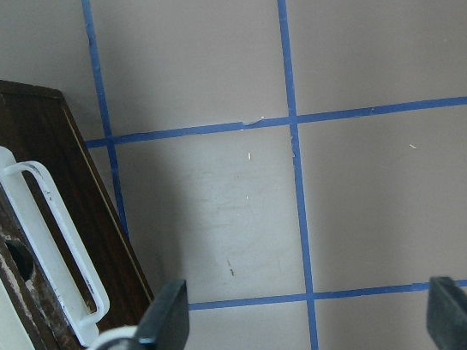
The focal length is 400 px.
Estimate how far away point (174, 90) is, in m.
0.50
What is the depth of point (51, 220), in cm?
40.7
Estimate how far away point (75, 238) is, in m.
0.37
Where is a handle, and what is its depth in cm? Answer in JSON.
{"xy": [84, 322], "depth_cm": 37.7}
